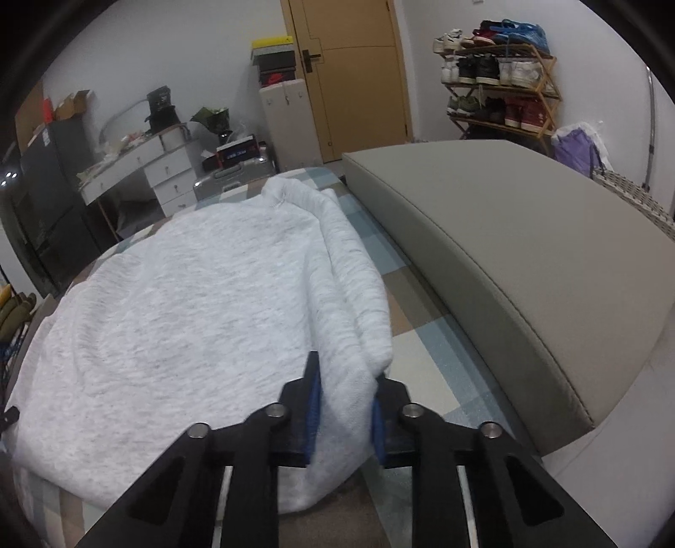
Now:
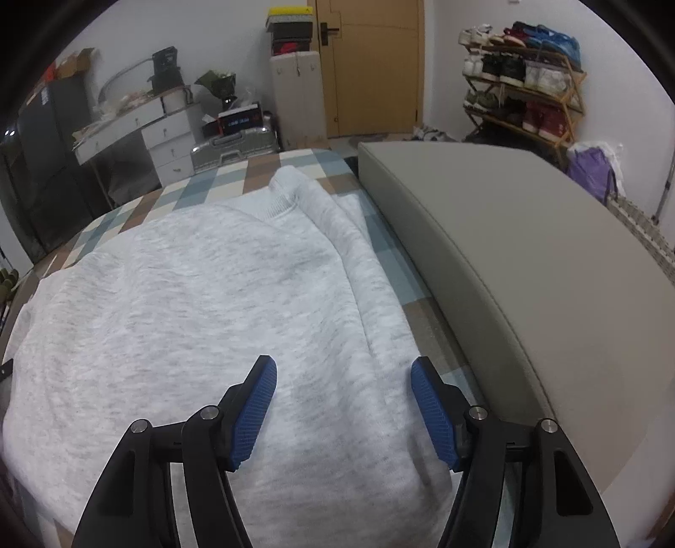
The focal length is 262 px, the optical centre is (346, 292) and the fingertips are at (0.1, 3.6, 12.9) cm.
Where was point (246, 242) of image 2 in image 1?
[245, 220]
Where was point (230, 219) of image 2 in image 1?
[232, 208]
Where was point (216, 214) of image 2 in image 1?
[221, 206]
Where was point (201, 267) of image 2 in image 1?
[210, 242]
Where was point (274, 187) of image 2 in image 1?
[265, 192]
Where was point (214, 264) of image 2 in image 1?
[221, 239]
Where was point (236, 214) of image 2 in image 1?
[236, 204]
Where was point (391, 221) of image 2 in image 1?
[378, 217]
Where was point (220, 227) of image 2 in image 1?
[224, 213]
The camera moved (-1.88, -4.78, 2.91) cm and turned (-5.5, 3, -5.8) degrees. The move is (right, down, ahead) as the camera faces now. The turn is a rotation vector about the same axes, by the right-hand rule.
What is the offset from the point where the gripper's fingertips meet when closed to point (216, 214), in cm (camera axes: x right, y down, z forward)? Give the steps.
In image 1: (221, 206)
Lens distortion: too large to triangulate
Depth by eye ≈ 18.7 cm
Right of the camera ≈ -10.5 cm
Down from the camera ≈ -6.3 cm
From the fingertips = (right, down, depth) − fingertips = (-10.5, -6.3, 18.7) − (0.1, 3.6, 12.9) = (-10.6, -9.9, 5.8) cm
Between the fingers? no
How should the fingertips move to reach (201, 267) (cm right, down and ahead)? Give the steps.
In image 1: (210, 242)
Lens distortion: too large to triangulate
Depth by eye ≈ 16.9 cm
Right of the camera ≈ -10.5 cm
Down from the camera ≈ -1.9 cm
From the fingertips = (right, down, depth) − fingertips = (-10.5, -1.9, 16.9) − (0.1, 3.6, 12.9) = (-10.6, -5.5, 4.0) cm
Between the fingers? no
